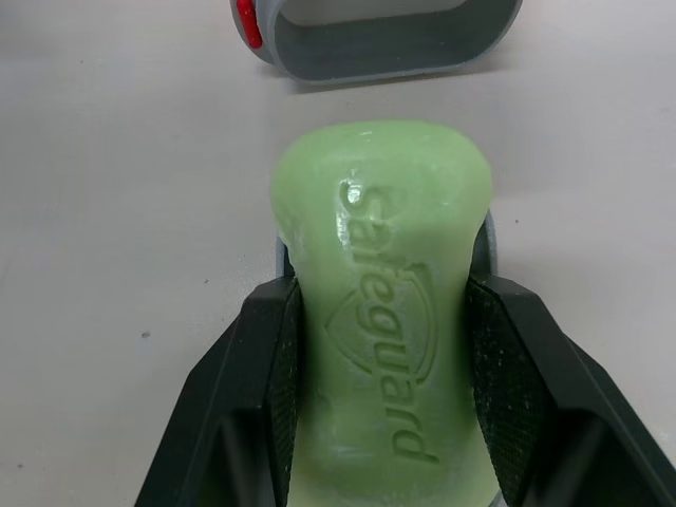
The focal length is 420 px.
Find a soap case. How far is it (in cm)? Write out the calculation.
Position in the image: (362, 50)
Edge pixels: (245, 42), (496, 42)
Apparent span = 496 - 245 = 251 px
Physical span ≈ 7.4 cm
Depth = focal length · physical span / apparent span = 420 · 7.4 / 251 = 12.4 cm
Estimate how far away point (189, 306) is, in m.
0.111
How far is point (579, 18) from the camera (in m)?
0.134
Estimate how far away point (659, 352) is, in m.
0.103
